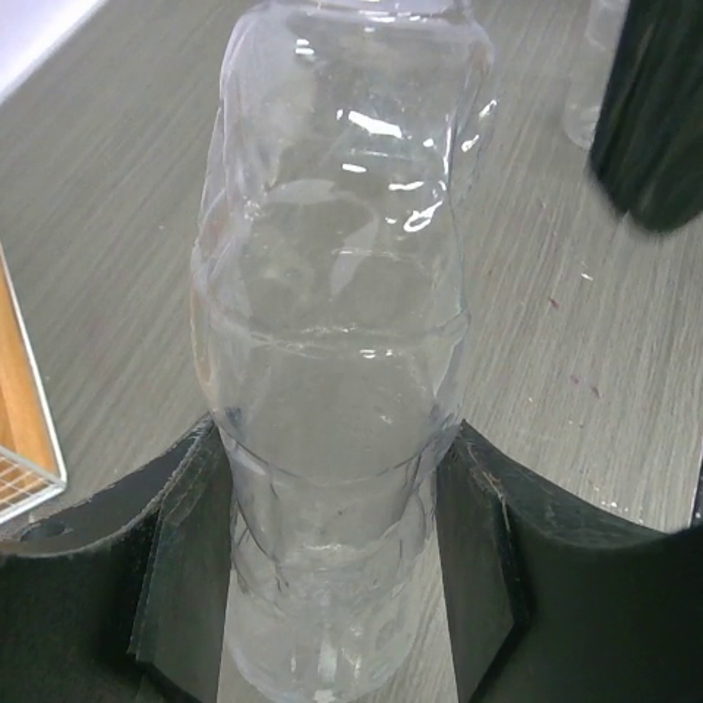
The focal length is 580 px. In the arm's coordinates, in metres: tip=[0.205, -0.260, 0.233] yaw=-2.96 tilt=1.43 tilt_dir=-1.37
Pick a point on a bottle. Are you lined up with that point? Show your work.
Bottle: at (356, 113)
Where the gripper would land if lowered vertically: (337, 425)
Gap right in the image ≈ 0.014 m
Gap up in the image ≈ 0.024 m
Image right, in the arm's axes = (cos(yaw), sin(yaw)) = (cos(-2.96), sin(-2.96)) = (-0.984, -0.181)
Image up, in the arm's axes = (-sin(yaw), cos(yaw)) = (0.181, -0.984)
Move = gap right × image right + gap up × image up = 0.014 × (-0.984, -0.181) + 0.024 × (0.181, -0.984) = (-0.009, -0.026) m
New position = tip + move = (0.205, -0.260) + (-0.009, -0.026) = (0.196, -0.286) m
Distance to move = √((-0.009)² + (-0.026)²) = 0.028 m
Lined up (within 0.02 m)? 0.028 ≥ 0.02, so no
